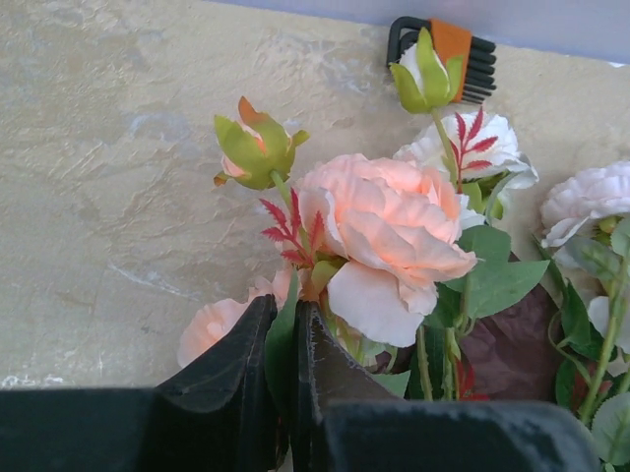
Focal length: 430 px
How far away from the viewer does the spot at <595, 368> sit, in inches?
About 9.5 inches

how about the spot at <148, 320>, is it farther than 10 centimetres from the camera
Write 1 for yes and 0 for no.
1

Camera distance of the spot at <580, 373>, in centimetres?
About 24.3 centimetres

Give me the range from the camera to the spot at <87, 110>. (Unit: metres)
About 0.225 metres

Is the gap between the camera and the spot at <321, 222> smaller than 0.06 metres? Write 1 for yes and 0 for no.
0

